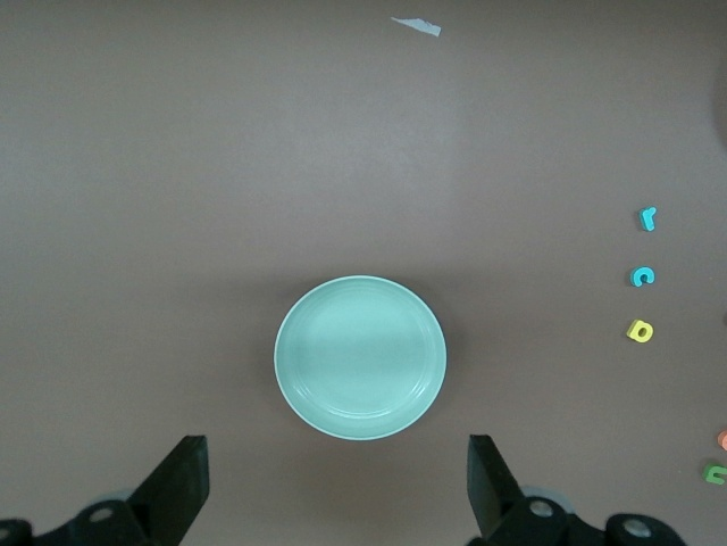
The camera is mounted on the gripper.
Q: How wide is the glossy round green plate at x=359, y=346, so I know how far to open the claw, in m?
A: about 0.195 m
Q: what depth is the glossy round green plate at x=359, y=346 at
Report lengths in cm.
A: about 52.2 cm
